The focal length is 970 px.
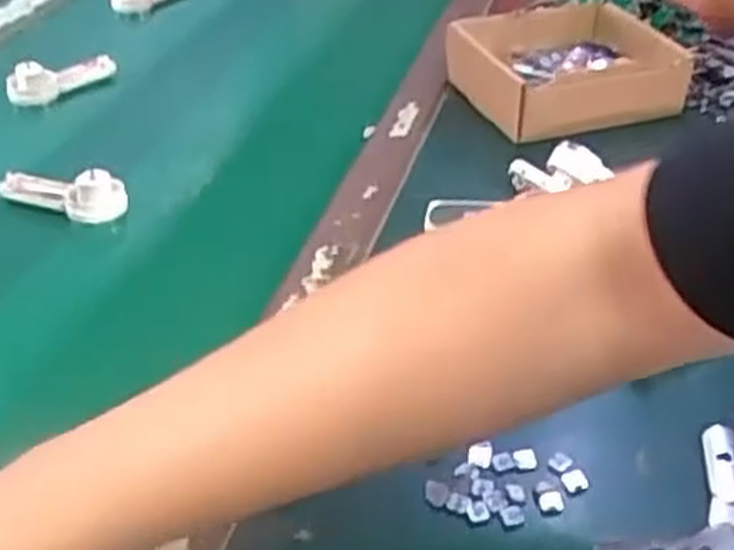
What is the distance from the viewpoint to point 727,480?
47.0 centimetres

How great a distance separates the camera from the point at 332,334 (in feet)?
1.227

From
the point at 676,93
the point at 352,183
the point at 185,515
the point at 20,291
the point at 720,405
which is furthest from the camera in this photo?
the point at 676,93

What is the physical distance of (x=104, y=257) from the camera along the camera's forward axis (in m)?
0.670

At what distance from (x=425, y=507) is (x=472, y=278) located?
0.137 metres

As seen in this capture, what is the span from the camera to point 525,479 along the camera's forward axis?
18.88 inches

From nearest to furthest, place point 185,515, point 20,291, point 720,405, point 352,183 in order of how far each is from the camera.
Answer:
point 185,515, point 720,405, point 20,291, point 352,183

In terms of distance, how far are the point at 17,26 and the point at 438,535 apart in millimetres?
692

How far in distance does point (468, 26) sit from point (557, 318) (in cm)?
48.6

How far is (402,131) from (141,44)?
1.092 feet

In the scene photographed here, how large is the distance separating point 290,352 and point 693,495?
222 mm

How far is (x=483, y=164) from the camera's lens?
72.4cm

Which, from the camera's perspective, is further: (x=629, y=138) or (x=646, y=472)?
(x=629, y=138)

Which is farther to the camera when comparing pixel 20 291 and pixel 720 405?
pixel 20 291

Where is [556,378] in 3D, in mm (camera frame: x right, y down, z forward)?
(77, 41, 391)

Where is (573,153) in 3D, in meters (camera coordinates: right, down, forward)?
(0.146, -0.086, 0.671)

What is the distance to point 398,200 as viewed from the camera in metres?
0.686

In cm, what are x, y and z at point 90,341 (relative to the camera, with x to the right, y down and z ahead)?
(-17.1, 4.0, 63.4)

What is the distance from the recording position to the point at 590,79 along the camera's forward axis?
735 mm

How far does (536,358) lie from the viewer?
1.263 ft

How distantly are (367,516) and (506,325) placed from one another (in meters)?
0.133

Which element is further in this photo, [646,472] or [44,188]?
[44,188]

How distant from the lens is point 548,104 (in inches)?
29.14
